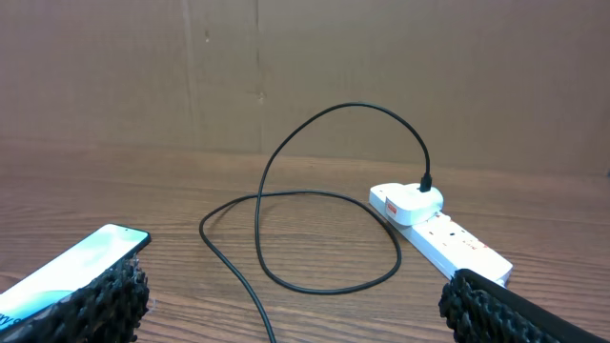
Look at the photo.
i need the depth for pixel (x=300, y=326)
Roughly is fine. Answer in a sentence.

From the look of it, pixel (x=300, y=326) is 11in from the camera.

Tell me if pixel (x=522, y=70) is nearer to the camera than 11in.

no

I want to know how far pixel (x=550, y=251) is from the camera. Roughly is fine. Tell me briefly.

Pixel (x=550, y=251) has a depth from the camera of 15in.

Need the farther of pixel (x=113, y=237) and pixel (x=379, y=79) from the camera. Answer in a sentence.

In terms of distance to the camera, between pixel (x=113, y=237) and pixel (x=379, y=79) the larger belongs to pixel (x=379, y=79).

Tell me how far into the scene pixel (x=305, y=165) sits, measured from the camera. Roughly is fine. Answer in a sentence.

From the look of it, pixel (x=305, y=165) is 24in from the camera.

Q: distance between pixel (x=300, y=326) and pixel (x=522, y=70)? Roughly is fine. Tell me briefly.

The Euclidean distance from pixel (x=300, y=326) to pixel (x=522, y=70) measures 22in.

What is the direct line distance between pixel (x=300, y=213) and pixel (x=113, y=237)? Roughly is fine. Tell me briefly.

The distance separating pixel (x=300, y=213) and pixel (x=113, y=237) is roughly 10in.

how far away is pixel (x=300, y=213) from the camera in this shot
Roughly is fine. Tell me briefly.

Pixel (x=300, y=213) appears at a camera distance of 18in.

